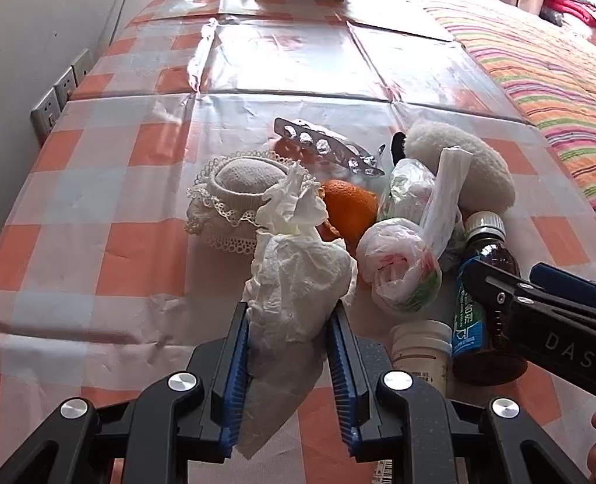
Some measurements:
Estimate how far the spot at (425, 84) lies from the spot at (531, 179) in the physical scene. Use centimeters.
17.6 cm.
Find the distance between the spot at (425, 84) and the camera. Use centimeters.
39.4 cm.
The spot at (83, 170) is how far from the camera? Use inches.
9.6 in.
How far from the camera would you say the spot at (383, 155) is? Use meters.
0.293 m.
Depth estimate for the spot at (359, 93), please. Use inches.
14.0 in.
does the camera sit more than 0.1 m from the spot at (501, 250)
Yes.
